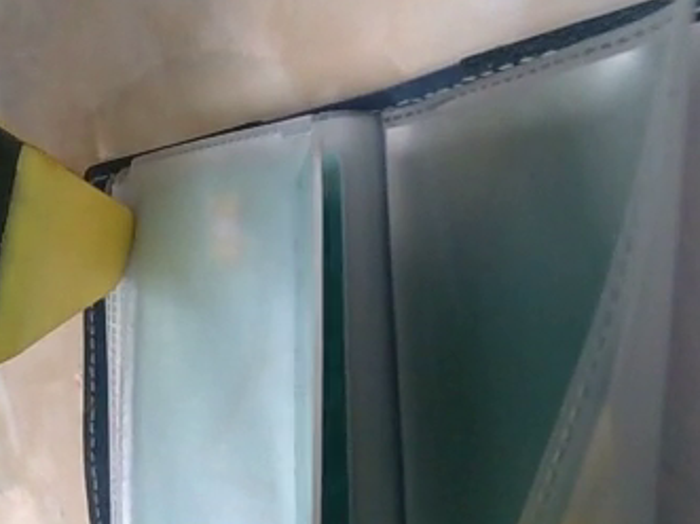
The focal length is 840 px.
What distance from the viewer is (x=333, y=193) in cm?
12.0

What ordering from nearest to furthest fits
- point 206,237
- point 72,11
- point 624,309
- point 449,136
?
1. point 624,309
2. point 449,136
3. point 206,237
4. point 72,11

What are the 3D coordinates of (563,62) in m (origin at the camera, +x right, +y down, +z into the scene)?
(0.027, -0.025, 0.106)

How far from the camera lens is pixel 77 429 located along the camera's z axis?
0.187m

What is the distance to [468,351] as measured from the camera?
11.4cm

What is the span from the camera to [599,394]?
97mm

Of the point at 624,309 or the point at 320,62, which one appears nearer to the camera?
the point at 624,309

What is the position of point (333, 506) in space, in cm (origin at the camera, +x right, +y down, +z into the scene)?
(-0.2, 3.4, 11.3)

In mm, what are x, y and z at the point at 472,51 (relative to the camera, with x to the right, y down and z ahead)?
(17, -29, 117)

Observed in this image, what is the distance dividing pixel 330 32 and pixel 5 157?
0.177 feet

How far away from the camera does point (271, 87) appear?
143mm

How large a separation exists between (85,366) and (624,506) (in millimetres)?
124

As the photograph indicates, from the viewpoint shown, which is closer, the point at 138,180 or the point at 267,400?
the point at 267,400

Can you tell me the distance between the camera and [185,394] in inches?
5.75

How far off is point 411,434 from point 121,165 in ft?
0.287

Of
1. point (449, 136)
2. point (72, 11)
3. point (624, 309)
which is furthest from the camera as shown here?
point (72, 11)

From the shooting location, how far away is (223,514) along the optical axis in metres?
0.139

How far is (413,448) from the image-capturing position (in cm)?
12.1

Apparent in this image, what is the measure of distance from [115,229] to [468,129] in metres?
0.067

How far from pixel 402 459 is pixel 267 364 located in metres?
0.026

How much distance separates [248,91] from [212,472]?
67 millimetres

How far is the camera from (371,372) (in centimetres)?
11.9

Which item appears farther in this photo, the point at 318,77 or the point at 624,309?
the point at 318,77
